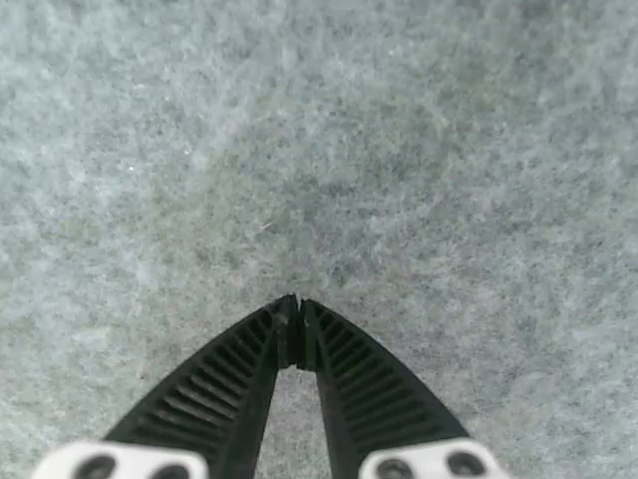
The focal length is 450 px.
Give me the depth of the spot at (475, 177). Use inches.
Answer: roughly 4.8 inches
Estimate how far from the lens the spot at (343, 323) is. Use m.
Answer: roughly 0.111 metres
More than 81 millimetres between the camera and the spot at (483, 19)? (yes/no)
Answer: yes
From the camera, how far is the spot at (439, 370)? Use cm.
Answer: roughly 13.6 centimetres
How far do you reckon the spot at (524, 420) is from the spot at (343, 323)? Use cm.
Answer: roughly 7.5 centimetres
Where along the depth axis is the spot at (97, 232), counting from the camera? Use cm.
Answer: roughly 12.1 centimetres
